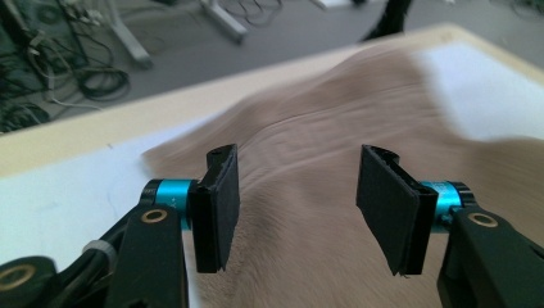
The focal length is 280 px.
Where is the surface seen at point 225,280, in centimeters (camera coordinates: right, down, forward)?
(-3.5, 9.4, 20.6)

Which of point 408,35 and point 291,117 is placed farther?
point 408,35

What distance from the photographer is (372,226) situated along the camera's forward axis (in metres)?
0.09

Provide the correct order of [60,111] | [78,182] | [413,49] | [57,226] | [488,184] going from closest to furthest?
[57,226] < [78,182] < [488,184] < [413,49] < [60,111]

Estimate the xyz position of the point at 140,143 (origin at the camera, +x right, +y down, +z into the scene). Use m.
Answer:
(-0.133, -0.011, 0.280)

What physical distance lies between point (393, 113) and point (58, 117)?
1291mm

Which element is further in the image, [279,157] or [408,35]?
[408,35]

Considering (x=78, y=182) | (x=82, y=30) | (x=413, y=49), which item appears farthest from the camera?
(x=82, y=30)

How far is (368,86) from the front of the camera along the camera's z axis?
0.32 metres

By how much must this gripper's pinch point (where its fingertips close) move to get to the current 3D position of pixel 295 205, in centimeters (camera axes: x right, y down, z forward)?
(1.2, 3.9, 13.9)

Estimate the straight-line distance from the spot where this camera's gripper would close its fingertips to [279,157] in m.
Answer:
0.17

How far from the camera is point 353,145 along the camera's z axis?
0.994 feet

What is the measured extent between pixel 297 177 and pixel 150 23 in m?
1.75

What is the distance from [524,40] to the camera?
188.5cm

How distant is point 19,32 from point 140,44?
1.663 ft

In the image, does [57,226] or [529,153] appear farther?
[529,153]

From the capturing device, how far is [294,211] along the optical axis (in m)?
0.25

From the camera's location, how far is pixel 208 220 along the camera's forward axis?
0.07 m

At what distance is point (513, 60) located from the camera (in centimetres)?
48.2

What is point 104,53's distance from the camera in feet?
4.64

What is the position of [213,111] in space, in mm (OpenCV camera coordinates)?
(-68, -50, 322)

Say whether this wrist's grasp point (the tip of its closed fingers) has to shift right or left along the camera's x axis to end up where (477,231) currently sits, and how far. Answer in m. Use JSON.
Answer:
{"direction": "right", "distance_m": 0.036}

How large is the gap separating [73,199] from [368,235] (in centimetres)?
25.5

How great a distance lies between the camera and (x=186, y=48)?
1.52 metres

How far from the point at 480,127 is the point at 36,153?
1.635 feet

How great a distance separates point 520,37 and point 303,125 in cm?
243.2

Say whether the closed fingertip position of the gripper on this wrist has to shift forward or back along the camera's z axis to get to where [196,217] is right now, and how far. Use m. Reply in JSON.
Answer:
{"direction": "back", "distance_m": 0.040}
